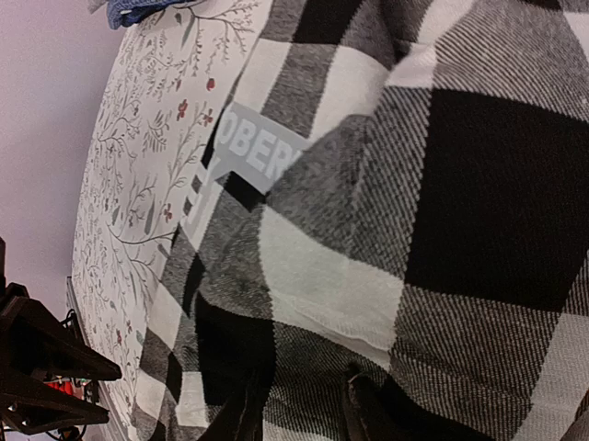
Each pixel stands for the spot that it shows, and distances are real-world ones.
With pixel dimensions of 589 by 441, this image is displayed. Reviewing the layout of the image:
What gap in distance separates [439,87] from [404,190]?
1.14 inches

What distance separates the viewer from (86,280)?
42.1 cm

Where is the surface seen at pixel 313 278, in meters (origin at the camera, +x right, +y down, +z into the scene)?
(0.005, 0.017, 0.088)

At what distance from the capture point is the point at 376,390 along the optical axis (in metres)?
0.077

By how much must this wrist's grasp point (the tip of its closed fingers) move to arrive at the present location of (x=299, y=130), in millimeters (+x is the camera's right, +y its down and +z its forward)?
(0, -83, 14)

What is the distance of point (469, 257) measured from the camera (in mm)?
64

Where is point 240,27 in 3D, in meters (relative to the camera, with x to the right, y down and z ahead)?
(-0.037, -0.127, 0.180)

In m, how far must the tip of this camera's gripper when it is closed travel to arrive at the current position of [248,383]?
0.021

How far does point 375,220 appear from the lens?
79 mm

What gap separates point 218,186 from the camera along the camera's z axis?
0.459 ft

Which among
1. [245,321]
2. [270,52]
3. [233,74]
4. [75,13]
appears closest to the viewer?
[245,321]

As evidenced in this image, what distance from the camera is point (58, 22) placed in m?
0.389

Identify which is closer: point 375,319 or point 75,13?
point 375,319

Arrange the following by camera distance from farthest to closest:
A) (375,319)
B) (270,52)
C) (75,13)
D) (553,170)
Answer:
(75,13)
(270,52)
(375,319)
(553,170)

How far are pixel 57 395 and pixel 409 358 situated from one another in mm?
187

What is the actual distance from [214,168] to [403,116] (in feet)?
0.316

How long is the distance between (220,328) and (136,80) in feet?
1.133

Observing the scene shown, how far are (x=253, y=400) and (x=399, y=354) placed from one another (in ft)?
0.135

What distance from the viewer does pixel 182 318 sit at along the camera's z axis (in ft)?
0.496

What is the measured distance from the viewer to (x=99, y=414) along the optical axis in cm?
13.6

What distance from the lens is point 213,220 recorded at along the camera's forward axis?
0.139 m

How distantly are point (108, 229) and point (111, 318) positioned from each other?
107 mm

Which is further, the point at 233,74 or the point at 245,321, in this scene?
the point at 233,74

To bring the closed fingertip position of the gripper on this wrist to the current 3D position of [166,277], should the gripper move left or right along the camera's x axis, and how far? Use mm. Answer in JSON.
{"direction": "left", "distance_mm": 75}

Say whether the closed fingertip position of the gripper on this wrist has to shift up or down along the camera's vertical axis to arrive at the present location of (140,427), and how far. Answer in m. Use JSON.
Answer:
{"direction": "down", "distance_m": 0.108}

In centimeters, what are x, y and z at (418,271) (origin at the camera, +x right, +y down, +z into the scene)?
(3.0, 1.3, 7.1)

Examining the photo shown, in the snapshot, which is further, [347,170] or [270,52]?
[270,52]
